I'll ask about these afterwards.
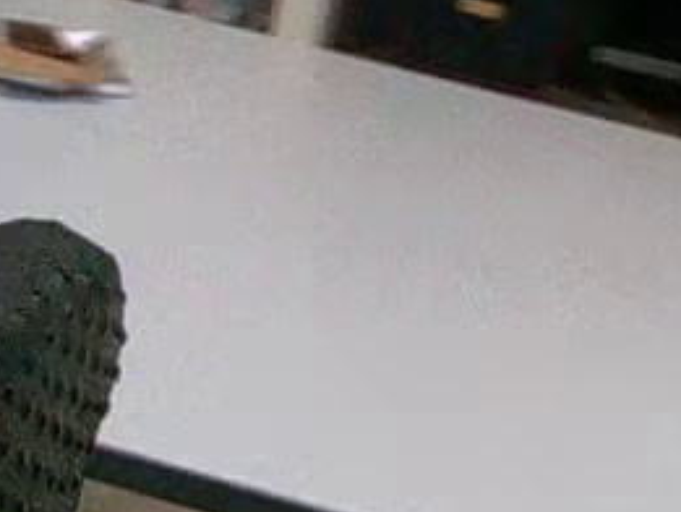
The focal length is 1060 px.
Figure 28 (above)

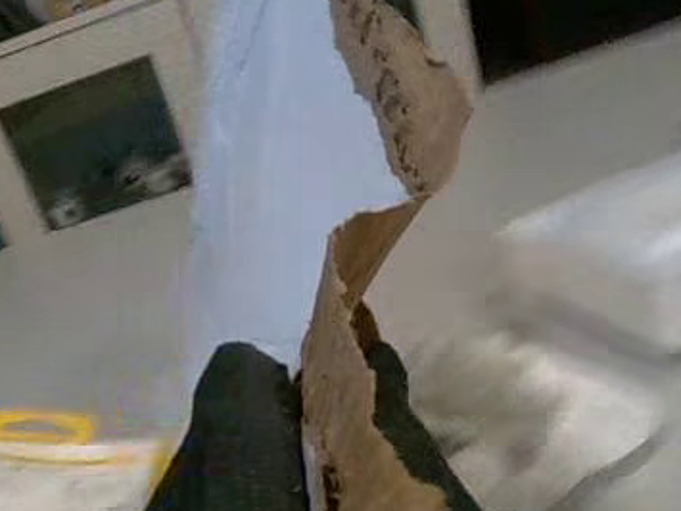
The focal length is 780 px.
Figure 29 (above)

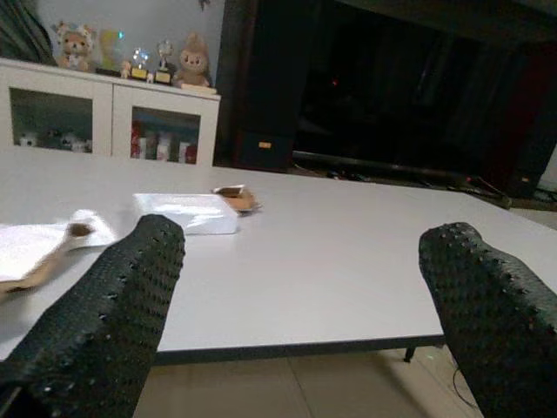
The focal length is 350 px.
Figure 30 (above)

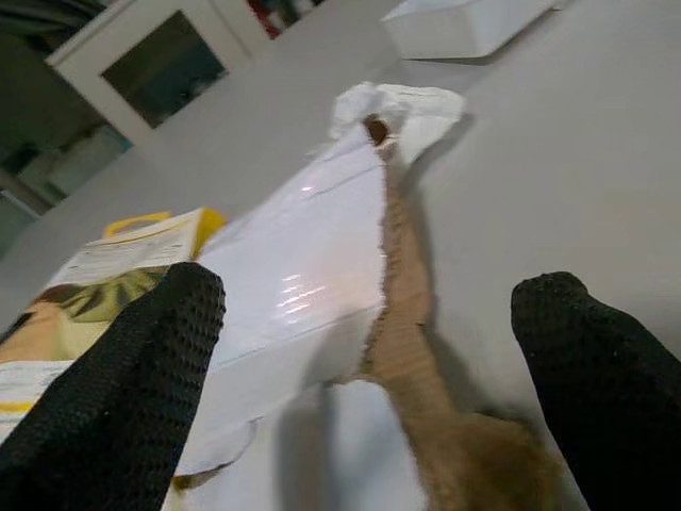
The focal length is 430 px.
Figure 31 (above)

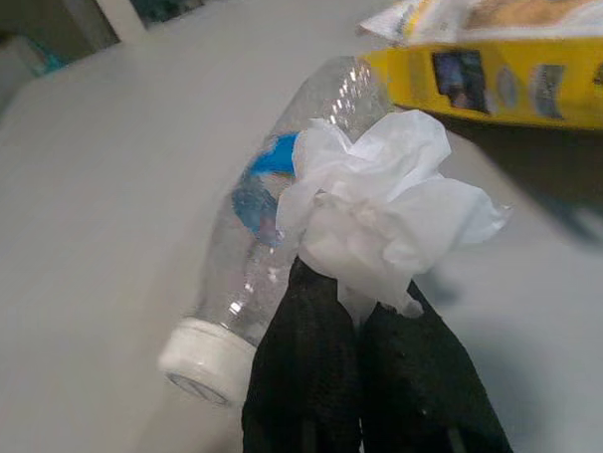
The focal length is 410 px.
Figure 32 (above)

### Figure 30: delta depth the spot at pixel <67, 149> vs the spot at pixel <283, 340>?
I'd say 88.5 centimetres.

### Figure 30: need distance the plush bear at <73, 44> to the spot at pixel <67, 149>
I'd say 39.2 centimetres.

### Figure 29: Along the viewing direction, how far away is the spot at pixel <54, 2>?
Around 120.2 centimetres.

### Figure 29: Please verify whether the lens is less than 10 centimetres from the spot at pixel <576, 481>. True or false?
False

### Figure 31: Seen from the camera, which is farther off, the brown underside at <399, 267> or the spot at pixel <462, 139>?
The spot at pixel <462, 139> is the more distant one.

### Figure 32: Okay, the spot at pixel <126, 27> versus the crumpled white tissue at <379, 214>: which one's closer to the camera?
The crumpled white tissue at <379, 214> is in front.

